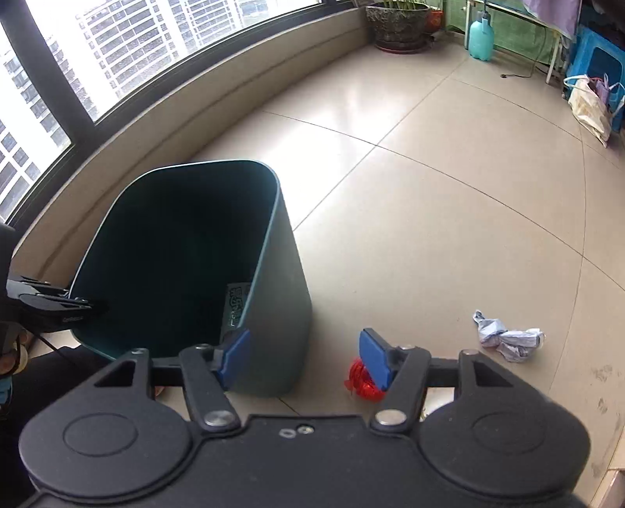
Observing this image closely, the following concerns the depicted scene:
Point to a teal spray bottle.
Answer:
[480,35]

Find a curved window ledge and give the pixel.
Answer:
(195,105)

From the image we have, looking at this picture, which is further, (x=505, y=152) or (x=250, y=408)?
(x=505, y=152)

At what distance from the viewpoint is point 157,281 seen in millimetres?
411

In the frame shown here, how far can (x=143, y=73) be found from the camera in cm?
63.7

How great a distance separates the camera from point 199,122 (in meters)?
0.783

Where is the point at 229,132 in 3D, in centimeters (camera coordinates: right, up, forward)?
(-25.3, 45.3, 88.2)

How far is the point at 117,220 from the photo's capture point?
323mm

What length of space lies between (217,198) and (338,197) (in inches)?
14.15

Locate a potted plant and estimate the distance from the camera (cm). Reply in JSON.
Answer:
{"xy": [398, 27], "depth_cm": 90.7}

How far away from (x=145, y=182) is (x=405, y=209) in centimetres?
51.2

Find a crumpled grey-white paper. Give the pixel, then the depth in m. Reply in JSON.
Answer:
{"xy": [508, 338], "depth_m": 0.403}

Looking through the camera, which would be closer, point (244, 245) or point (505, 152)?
point (244, 245)

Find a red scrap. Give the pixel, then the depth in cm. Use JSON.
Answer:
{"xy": [361, 381], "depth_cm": 42.7}

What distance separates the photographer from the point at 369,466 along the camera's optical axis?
44mm

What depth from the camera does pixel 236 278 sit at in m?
0.529

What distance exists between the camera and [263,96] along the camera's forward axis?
90.5cm

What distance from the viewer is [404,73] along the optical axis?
0.908m

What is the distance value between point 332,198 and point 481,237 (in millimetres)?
350

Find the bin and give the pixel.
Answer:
[273,305]

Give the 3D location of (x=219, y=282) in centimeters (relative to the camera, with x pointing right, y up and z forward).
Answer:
(-15.9, -2.8, 52.3)

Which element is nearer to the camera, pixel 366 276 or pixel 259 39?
pixel 366 276

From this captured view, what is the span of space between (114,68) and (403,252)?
0.930 m
